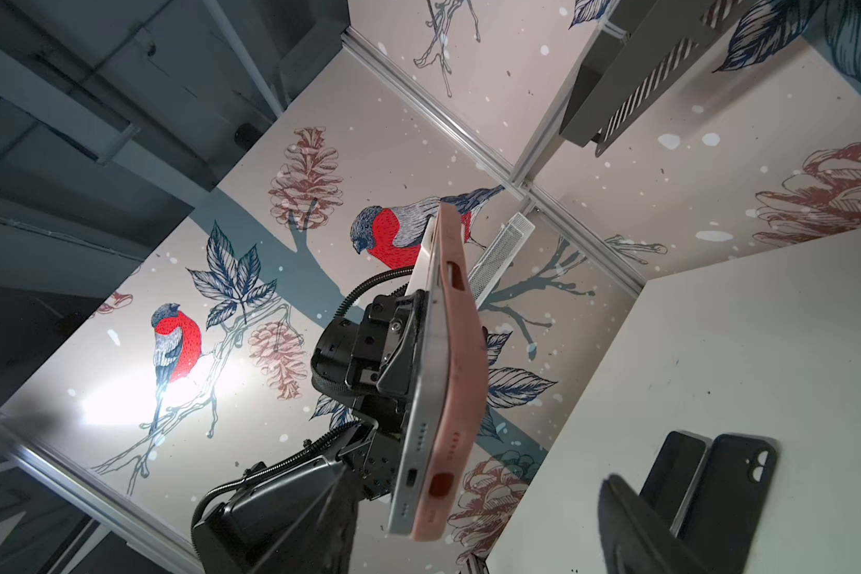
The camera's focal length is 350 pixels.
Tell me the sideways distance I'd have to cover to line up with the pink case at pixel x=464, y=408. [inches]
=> 0.1 to the left
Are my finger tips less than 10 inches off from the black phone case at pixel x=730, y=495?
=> no
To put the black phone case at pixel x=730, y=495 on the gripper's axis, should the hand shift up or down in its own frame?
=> down
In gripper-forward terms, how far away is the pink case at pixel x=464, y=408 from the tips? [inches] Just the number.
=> 0.3
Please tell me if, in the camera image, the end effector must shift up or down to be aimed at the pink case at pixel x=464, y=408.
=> up
